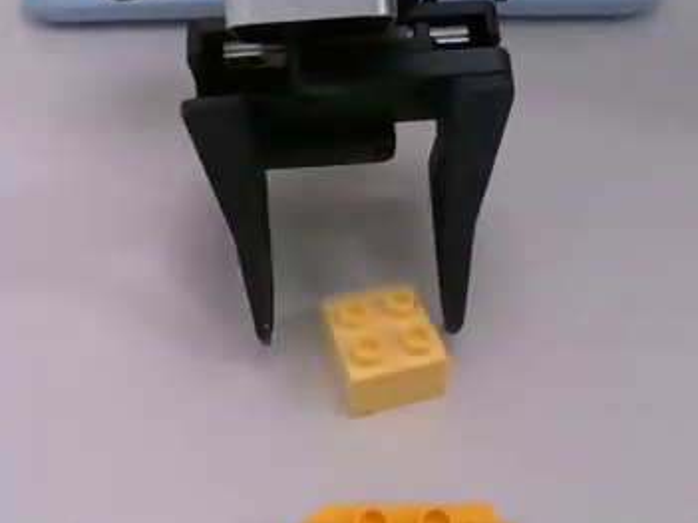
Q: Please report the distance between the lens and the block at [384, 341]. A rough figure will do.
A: 0.25 metres.
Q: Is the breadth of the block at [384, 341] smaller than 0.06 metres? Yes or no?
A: Yes.
